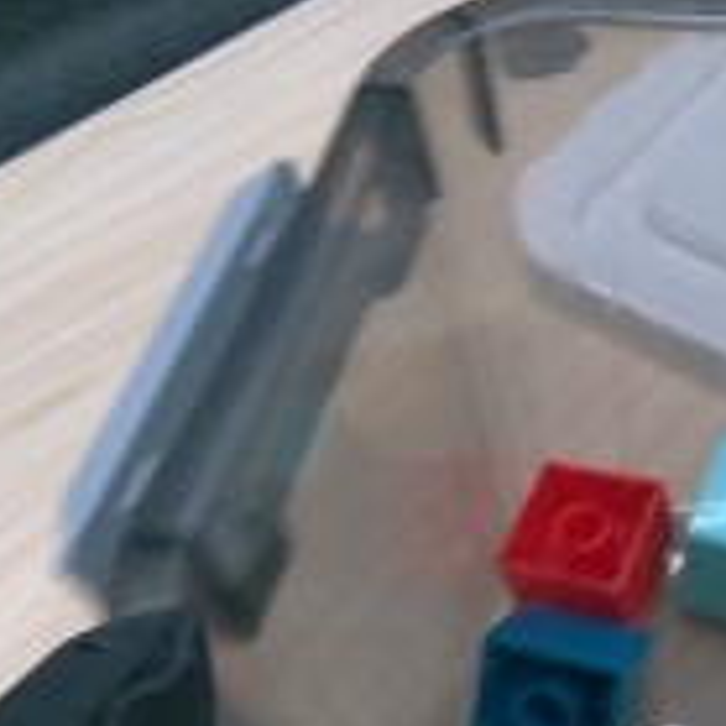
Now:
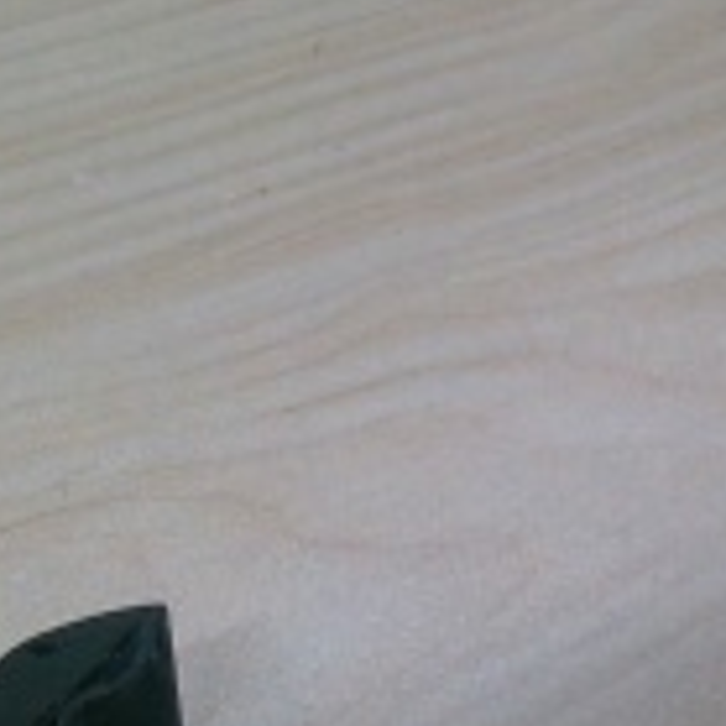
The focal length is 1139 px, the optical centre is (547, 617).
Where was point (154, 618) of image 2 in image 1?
on the gripper
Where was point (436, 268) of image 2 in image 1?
out of view
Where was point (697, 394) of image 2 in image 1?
out of view
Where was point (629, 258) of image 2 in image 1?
out of view
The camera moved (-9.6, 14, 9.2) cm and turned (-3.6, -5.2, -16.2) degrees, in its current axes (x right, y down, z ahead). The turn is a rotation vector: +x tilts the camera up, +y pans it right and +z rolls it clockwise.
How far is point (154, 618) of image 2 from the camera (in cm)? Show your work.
Match in image 1: it moves with the camera, so can't triangulate
Depth ≈ 8.7 cm
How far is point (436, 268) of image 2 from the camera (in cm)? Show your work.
Match in image 1: out of view, so can't triangulate
Depth ≈ 13.4 cm
